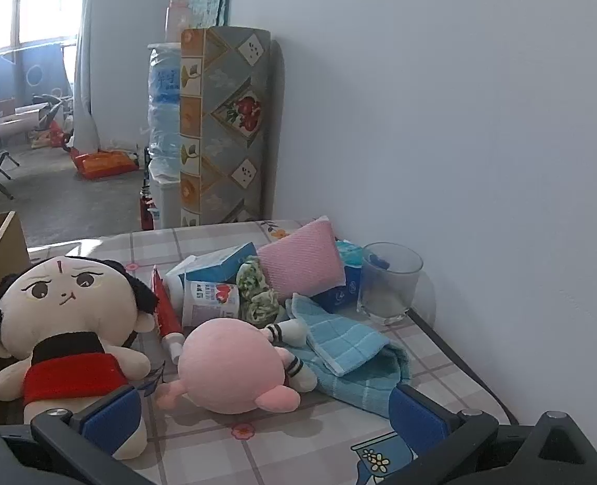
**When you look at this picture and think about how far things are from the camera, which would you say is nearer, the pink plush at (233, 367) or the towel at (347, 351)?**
The pink plush

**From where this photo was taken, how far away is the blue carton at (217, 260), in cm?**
42.8cm

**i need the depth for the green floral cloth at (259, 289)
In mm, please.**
399mm

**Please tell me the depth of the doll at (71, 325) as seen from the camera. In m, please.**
0.264m

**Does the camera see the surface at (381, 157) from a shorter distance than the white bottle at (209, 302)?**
No

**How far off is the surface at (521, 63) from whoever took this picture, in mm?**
308mm

